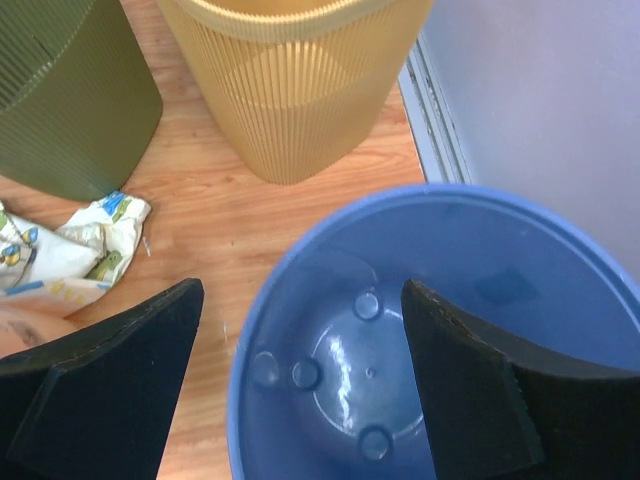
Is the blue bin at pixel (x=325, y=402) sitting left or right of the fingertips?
Right.
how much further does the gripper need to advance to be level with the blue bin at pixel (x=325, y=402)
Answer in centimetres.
About 6.3 centimetres.
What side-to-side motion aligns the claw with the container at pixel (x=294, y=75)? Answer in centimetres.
Left: 1.0 centimetres.
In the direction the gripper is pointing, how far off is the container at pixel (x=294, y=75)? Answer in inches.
About 7.6 inches.
